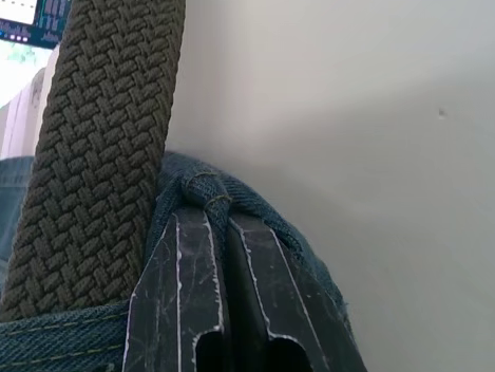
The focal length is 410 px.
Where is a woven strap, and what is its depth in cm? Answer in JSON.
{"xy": [91, 196], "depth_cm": 9.8}
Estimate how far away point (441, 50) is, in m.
0.100
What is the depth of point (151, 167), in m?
0.105
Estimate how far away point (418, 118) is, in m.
0.099
